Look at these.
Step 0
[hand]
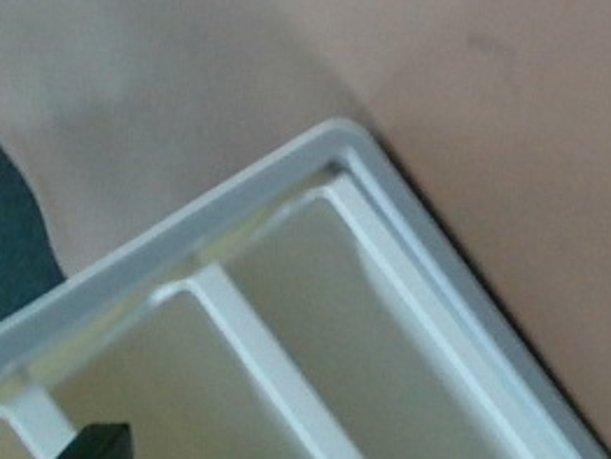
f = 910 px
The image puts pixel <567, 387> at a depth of 351 mm.
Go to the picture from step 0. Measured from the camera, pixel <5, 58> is 616 mm away.
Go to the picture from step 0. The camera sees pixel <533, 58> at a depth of 279 mm.
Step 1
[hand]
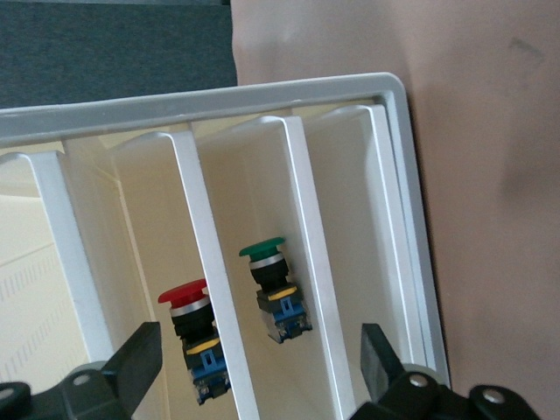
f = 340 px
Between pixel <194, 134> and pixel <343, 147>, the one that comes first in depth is pixel <194, 134>.
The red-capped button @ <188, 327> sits 232 mm from the camera.
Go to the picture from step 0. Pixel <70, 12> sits 513 mm from the camera.
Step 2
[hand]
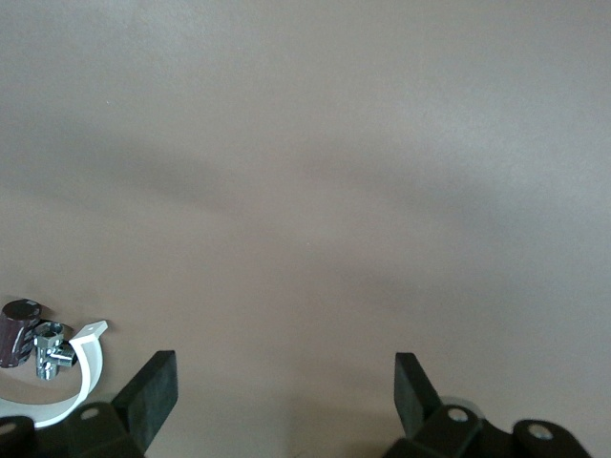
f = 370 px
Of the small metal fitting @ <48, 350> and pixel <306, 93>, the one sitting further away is the small metal fitting @ <48, 350>.
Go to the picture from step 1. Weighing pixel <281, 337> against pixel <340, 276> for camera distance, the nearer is pixel <281, 337>.
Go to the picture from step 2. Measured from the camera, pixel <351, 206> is 331 mm away.
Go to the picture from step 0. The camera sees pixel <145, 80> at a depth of 486 mm.
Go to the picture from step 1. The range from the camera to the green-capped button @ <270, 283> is 265 mm.
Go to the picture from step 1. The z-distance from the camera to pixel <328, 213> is 312 mm.
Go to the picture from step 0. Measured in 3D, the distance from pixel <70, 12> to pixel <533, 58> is 315 mm.
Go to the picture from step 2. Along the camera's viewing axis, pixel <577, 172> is 326 mm out.
